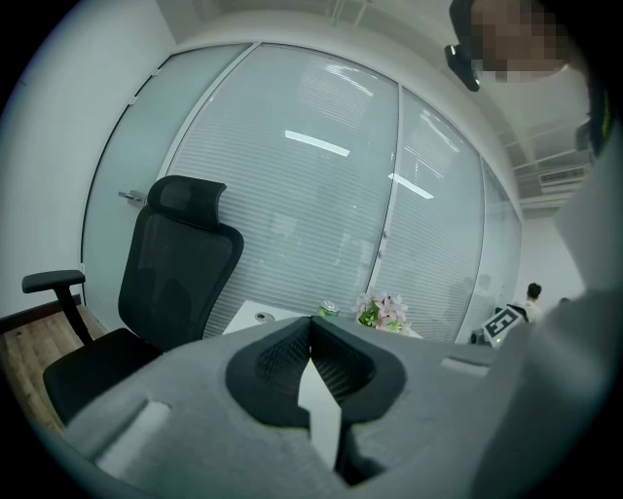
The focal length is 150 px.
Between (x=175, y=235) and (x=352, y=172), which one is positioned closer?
(x=175, y=235)

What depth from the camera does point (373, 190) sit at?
0.640m

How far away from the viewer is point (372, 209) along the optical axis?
643 mm

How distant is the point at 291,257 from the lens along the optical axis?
0.600m

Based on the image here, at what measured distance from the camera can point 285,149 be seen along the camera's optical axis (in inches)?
22.45

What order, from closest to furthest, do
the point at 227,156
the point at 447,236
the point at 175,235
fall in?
1. the point at 175,235
2. the point at 227,156
3. the point at 447,236

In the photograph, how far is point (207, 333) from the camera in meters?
0.548

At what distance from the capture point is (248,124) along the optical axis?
0.534 m

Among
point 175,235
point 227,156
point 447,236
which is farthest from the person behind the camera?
point 447,236

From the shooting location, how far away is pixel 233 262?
0.430 m

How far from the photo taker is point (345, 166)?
2.015 feet

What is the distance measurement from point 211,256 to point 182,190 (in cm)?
26.3

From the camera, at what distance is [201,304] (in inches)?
14.80

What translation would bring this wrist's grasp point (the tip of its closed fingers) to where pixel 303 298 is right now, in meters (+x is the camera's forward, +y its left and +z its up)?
(0.504, 0.048, -0.166)

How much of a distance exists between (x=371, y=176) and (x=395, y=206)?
0.618ft

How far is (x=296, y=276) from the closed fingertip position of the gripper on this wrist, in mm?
507

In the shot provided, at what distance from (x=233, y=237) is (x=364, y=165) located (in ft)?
2.133

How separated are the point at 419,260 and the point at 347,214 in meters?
0.488

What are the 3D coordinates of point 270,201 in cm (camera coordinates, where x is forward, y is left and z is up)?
(57.6, 17.4, 19.2)

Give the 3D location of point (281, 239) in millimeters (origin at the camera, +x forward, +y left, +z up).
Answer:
(591, 125, 36)

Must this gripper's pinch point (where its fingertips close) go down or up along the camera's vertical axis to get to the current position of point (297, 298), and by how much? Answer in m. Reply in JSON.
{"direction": "down", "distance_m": 0.165}

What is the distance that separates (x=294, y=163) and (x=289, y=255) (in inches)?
15.71

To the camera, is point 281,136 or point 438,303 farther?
point 438,303

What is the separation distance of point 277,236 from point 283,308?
31.0cm

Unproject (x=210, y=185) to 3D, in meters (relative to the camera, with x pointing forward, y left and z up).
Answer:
(0.422, 0.347, 0.213)

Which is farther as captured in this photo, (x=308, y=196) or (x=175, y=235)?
(x=308, y=196)

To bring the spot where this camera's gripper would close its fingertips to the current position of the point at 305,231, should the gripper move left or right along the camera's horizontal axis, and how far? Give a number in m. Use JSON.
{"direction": "left", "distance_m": 0.038}
